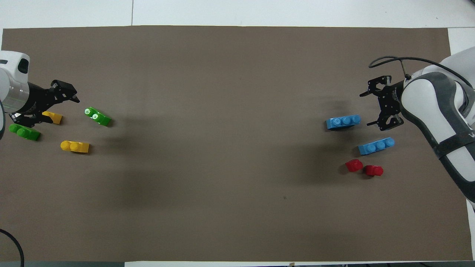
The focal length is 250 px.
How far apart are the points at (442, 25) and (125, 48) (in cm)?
112.4
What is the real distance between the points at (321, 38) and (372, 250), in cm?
72.8
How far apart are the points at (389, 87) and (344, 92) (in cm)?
20.8
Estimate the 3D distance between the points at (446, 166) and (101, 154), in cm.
90.2
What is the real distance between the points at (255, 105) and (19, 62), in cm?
61.8
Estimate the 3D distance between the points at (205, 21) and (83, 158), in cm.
62.8
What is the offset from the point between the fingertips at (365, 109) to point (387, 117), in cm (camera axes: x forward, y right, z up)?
-8.1, 2.1, -2.9
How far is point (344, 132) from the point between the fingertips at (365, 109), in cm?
10.5
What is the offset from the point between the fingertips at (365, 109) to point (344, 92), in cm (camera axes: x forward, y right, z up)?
8.9, -2.8, 6.8
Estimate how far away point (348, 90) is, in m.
0.88
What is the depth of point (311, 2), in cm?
91.6
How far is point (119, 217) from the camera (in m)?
0.82
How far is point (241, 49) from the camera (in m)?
0.89
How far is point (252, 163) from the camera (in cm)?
84.7
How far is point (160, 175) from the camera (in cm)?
84.3
